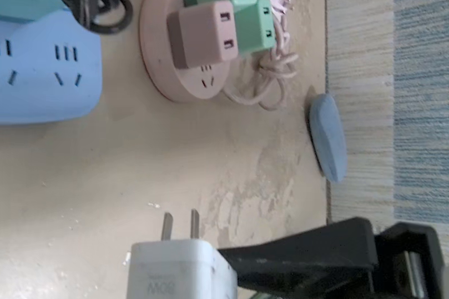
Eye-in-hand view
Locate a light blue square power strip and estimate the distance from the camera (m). x=1, y=76, 0.20m
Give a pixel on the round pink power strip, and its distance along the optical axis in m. x=162, y=76, 0.32m
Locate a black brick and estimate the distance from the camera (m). black brick not visible
